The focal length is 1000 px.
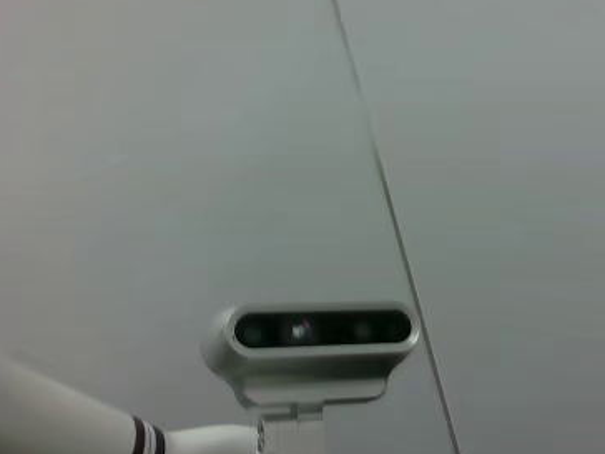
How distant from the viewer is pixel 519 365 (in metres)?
0.736

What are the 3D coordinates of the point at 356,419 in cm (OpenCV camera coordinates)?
(3.9, 14.0, 73.0)

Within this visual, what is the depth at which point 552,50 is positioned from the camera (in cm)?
76.1

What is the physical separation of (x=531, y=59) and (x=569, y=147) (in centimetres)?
7.4

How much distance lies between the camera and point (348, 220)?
742 mm

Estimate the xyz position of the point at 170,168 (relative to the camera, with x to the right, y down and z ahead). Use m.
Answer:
(-0.094, -0.042, 0.739)

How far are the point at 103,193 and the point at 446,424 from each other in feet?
0.976

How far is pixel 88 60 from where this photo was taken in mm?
741

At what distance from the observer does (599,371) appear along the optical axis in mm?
737

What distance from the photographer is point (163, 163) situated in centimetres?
73.9

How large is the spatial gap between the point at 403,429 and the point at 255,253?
168 mm

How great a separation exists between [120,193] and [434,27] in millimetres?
262

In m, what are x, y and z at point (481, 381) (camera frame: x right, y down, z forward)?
(0.132, 0.115, 0.734)

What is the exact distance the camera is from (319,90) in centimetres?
74.8

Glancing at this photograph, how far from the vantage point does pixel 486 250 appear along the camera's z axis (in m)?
0.744

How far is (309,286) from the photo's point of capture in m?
0.738

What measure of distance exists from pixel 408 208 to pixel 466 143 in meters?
0.067

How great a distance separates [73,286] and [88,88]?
0.141m
